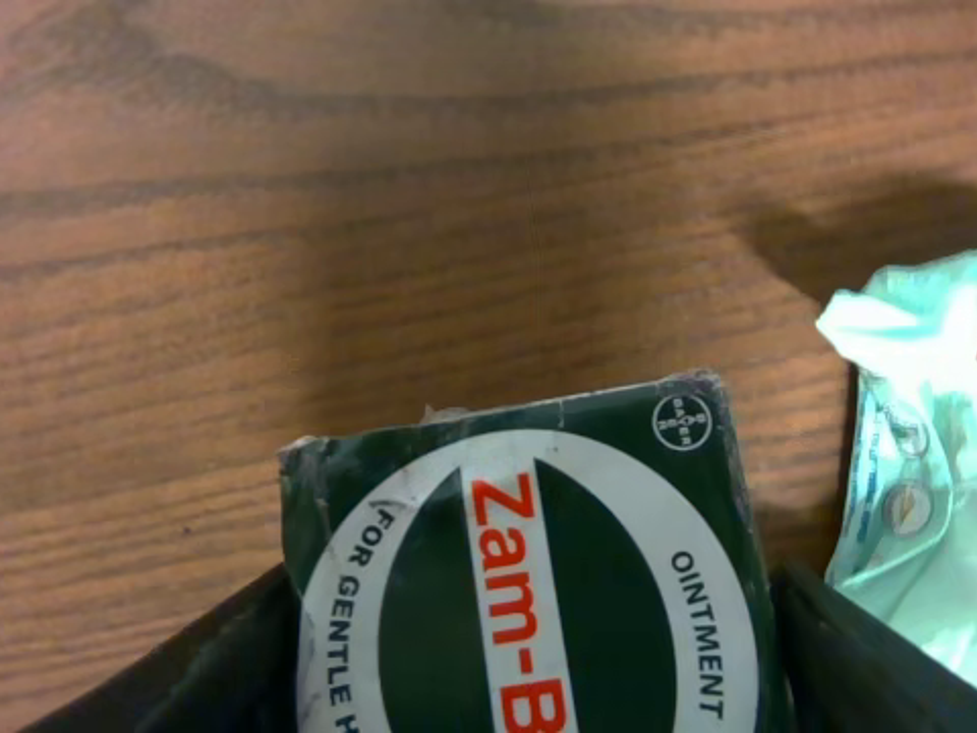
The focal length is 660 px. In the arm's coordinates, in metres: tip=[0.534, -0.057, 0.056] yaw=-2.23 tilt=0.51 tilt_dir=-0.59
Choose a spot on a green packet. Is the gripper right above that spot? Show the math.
Green packet: at (528, 569)
Spot straight below the gripper: (523, 601)
Error right in the picture ≈ 0.001 m
Error up in the picture ≈ 0.010 m
Picture right, in the arm's axes = (cos(yaw), sin(yaw)) = (cos(-2.23), sin(-2.23)) = (-0.612, -0.790)
Picture up, in the arm's axes = (-sin(yaw), cos(yaw)) = (0.790, -0.612)
Move = error right × picture right + error up × picture up = 0.001 × (-0.612, -0.790) + 0.010 × (0.790, -0.612) = (0.007, -0.007) m
Target = tip + move = (0.534, -0.057) + (0.007, -0.007) = (0.541, -0.064) m
Distance to move = √(0.007² + (-0.007)²) = 0.010 m
Lined up (within 0.02 m)? 0.010 < 0.02, so yes
